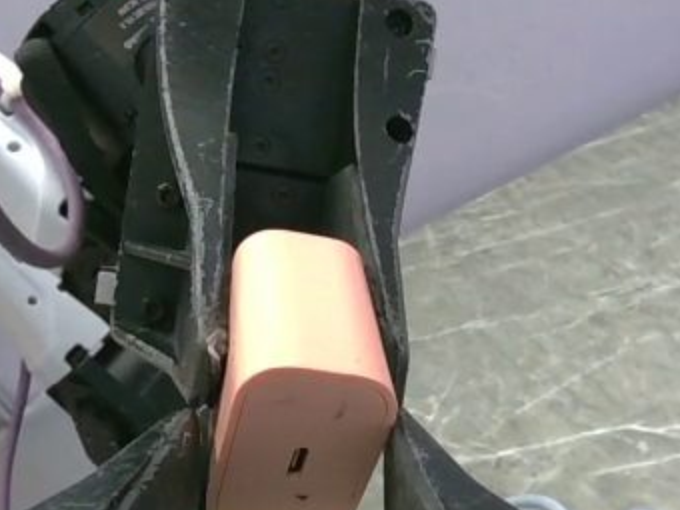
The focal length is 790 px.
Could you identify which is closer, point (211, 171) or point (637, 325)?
point (211, 171)

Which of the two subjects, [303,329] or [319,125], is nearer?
[303,329]

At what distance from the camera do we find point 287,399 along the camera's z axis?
0.124 meters

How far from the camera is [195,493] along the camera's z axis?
0.140 m

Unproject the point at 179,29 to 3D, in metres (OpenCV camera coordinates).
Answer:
(-0.039, -0.055, 0.197)

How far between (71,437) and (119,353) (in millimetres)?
297

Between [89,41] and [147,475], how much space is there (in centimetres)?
21.0

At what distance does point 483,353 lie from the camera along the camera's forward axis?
540 mm

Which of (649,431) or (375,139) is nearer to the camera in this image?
(375,139)

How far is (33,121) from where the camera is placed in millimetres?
342

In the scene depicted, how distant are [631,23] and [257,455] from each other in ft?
2.362

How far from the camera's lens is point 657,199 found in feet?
1.980

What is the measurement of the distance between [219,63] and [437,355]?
399 millimetres

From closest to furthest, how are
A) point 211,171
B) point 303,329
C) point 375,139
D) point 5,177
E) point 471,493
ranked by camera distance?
point 471,493, point 303,329, point 211,171, point 375,139, point 5,177

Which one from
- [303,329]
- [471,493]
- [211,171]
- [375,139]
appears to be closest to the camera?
[471,493]

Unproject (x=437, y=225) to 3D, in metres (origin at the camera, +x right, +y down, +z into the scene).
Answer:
(0.088, -0.026, 0.728)

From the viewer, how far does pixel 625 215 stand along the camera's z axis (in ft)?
1.980

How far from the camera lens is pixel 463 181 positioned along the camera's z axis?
2.569ft

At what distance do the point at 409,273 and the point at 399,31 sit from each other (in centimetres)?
46.9

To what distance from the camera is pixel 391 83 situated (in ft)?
0.674

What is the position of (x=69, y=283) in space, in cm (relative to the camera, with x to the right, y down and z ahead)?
(-12.5, 1.3, 35.8)

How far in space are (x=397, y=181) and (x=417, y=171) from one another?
0.592 meters

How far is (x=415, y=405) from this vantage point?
0.526m
